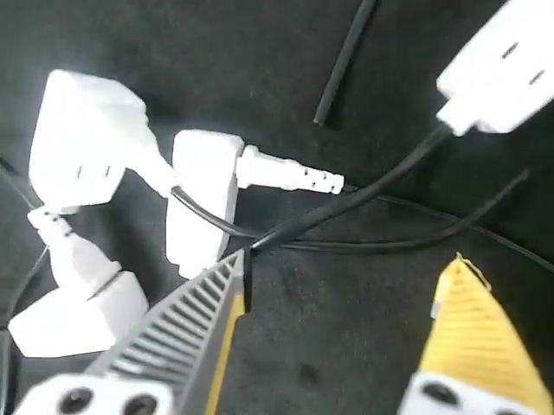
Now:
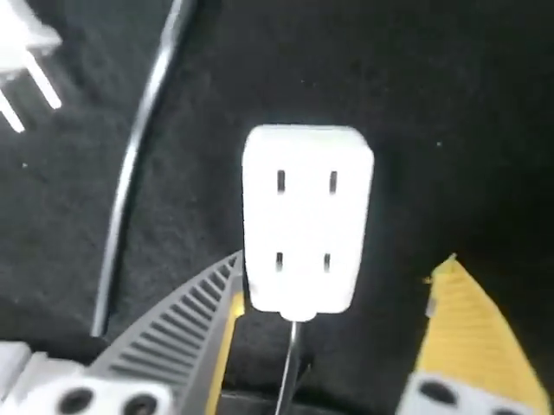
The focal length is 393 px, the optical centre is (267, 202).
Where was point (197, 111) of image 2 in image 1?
out of view
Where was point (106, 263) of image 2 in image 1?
[335, 70]
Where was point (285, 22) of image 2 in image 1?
out of view
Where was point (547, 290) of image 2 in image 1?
out of view
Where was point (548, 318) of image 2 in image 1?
out of view
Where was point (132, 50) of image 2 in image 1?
out of view
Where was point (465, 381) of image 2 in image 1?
on the gripper
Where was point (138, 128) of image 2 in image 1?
out of view
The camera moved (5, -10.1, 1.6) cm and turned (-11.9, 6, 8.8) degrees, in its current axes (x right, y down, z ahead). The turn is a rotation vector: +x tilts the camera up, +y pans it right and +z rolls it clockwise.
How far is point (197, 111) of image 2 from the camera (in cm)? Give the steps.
Match in image 1: out of view, so can't triangulate
Depth by eye ≈ 10.8 cm
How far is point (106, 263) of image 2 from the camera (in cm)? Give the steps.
Match in image 1: (335, 70)
Lens distortion: small
With the camera's turn undone = (335, 70) rotated by (11.9, -6, -8.8) degrees = (269, -34)
Disparity in y = -34 - 263 = -297 px
Pixels from centre = -34 - 202 = -236 px
Depth = (focal length · move down - pixels from centre · move ahead) / disparity = (393 · (-10.1) - (-236) · 1.6) / (-297) = (-3969.3 - (-377.6)) / (-297) = -3591.7 / (-297) = 12.1 cm
